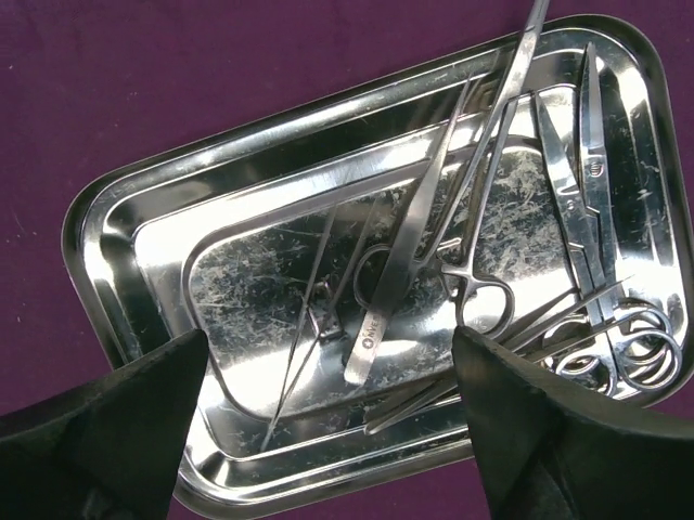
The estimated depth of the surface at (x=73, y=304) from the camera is 18.8 cm.
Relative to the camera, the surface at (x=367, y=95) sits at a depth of 16.7 cm.
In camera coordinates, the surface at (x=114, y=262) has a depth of 18.0 cm.
